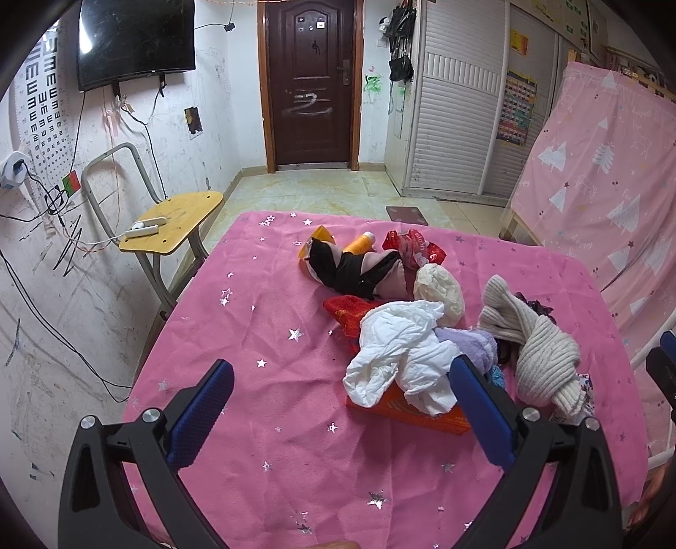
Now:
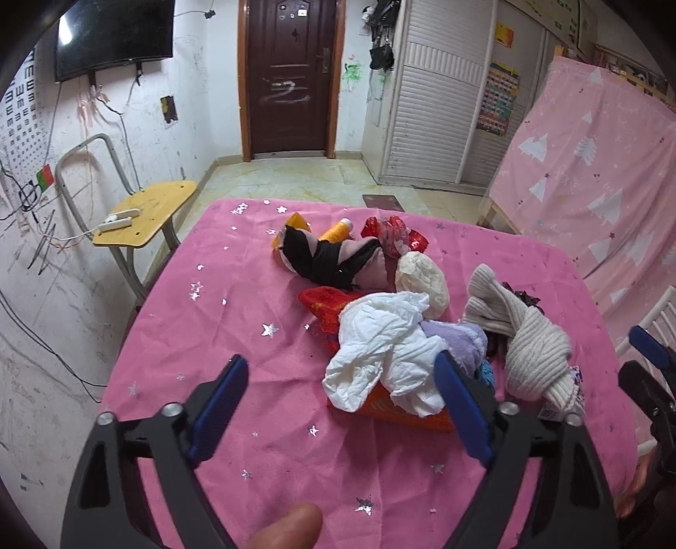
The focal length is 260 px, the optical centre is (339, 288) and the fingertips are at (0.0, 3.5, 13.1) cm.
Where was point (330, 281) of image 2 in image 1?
[353, 290]
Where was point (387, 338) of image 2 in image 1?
[403, 342]
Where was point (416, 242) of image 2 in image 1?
[434, 254]
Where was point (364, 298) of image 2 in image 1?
[384, 306]
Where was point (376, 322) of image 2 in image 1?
[394, 327]
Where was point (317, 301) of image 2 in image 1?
[341, 308]
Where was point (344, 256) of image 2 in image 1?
[367, 267]
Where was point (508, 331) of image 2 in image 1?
[520, 339]
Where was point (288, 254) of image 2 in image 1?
[314, 264]
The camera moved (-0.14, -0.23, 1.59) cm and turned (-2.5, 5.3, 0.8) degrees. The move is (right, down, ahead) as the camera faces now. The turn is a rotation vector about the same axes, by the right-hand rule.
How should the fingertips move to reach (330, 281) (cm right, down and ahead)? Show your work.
In image 1: (353, 290)
Lens distortion: small
Without the rotation = (353, 290) rotated by (2.5, -5.3, -0.8) degrees = (329, 279)
Shift in y = 279 - 281 = -2 px, too small to triangulate
Depth ≈ 21.5 cm
Right of the camera = (x - centre x) × depth / focal length = (330 - 339) × 21.5 / 260 = -0.7 cm
Down from the camera = (y - centre y) × depth / focal length = (281 - 288) × 21.5 / 260 = -0.6 cm
Offset = (right, down, depth) - fingertips = (-0.7, -0.6, 21.5) - (0.0, 3.5, 13.1) = (-0.7, -4.1, 8.4) cm
Between the fingers? no
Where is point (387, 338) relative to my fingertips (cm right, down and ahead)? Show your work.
In image 1: (403, 342)
Lens distortion: small
Without the rotation = (403, 342) rotated by (2.5, -5.3, -0.8) degrees = (378, 329)
Shift in x = 378 - 387 = -9 px, too small to triangulate
Depth ≈ 13.7 cm
Right of the camera = (x - centre x) × depth / focal length = (387 - 339) × 13.7 / 260 = 2.5 cm
Down from the camera = (y - centre y) × depth / focal length = (338 - 288) × 13.7 / 260 = 2.6 cm
Offset = (right, down, depth) - fingertips = (2.5, 2.6, 13.7) - (0.0, 3.5, 13.1) = (2.5, -0.9, 0.6) cm
Between the fingers? maybe
